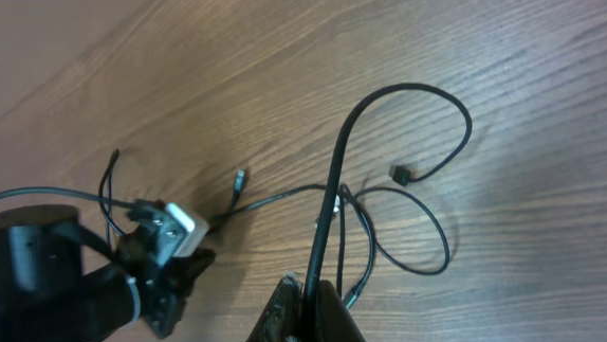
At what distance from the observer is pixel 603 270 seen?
26.0cm

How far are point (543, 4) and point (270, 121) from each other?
0.281m

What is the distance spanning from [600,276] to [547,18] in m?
0.210

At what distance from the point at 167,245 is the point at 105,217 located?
334mm

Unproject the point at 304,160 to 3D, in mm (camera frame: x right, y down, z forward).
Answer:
(1, -12, 389)

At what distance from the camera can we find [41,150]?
0.683 metres

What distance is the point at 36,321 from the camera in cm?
26.0

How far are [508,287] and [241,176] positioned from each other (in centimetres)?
30.3

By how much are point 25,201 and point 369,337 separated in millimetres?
757

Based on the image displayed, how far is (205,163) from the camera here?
465mm

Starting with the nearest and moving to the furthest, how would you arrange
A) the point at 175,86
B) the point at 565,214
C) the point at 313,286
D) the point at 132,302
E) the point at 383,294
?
the point at 313,286 → the point at 565,214 → the point at 132,302 → the point at 383,294 → the point at 175,86

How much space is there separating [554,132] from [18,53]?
2.487 feet

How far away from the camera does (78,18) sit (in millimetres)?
520

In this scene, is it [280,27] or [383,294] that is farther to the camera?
[280,27]

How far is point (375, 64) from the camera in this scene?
0.340 m

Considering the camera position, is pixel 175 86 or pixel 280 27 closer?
pixel 280 27

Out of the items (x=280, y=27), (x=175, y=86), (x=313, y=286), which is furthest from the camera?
(x=175, y=86)

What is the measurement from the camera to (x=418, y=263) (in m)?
0.332

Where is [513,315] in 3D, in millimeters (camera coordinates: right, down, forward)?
(185, 126, 294)

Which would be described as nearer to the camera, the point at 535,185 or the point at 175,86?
the point at 535,185

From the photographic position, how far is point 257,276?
0.433 metres

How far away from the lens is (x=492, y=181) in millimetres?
295

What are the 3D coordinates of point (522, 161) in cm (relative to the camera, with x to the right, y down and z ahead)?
(18.6, -0.8, 28.3)
